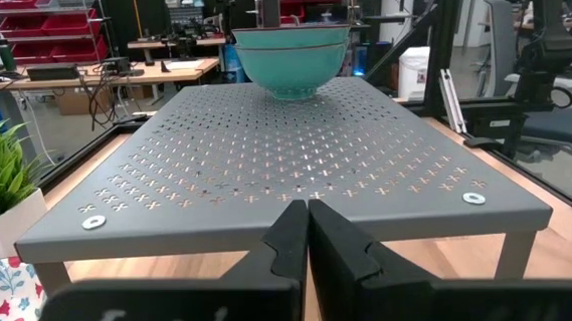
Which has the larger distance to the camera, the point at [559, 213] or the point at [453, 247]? The point at [559, 213]
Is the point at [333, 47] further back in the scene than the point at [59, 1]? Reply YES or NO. NO
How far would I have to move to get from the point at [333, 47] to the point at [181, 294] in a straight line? Approximately 30.0 centimeters
